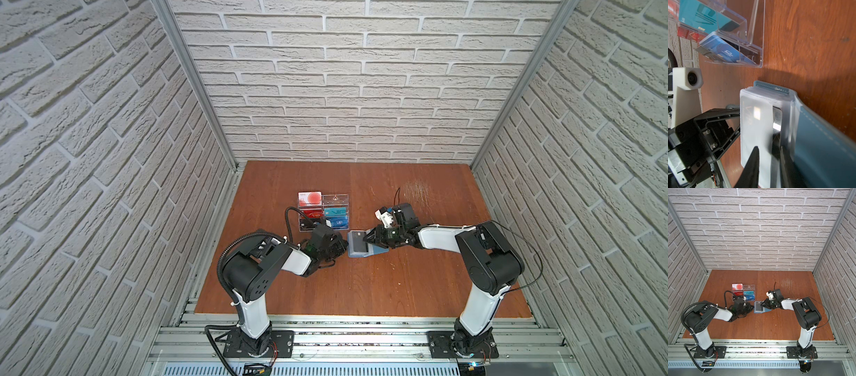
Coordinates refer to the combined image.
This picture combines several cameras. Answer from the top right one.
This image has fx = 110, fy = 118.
What distance separates the dark credit card at pixel column 776, row 120 from the camera?
~0.087m.
For this photo, is the spot at column 699, row 22 or the spot at column 720, row 14 closer to the camera?
The spot at column 720, row 14.
Need to know if the spot at column 719, row 33 is further from the camera than the spot at column 677, row 158. Answer yes or no.
No.
the depth at the spot at column 805, row 62?
~0.089m.
What depth does the camera see the spot at column 810, row 12 at?
~0.082m.
please estimate depth for the spot at column 783, row 168
~0.071m.
What is the direct line distance between the spot at column 805, row 62 and the dark credit card at pixel column 776, row 120?
~0.052m.
